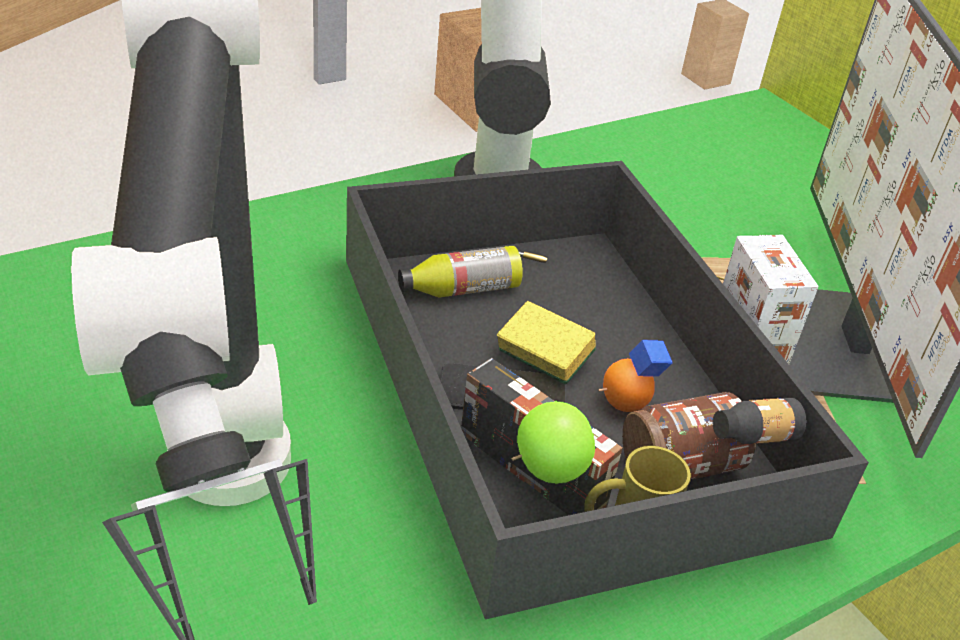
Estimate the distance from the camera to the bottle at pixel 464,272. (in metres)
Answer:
1.350
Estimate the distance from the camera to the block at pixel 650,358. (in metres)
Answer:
1.179
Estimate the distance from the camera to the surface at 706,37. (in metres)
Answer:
3.908
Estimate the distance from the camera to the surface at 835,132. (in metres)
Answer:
1.468
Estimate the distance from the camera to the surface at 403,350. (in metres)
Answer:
1.172
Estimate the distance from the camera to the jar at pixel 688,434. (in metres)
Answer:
1.103
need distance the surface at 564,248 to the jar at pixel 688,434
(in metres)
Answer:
0.464
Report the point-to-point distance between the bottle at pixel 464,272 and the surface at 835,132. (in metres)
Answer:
0.576
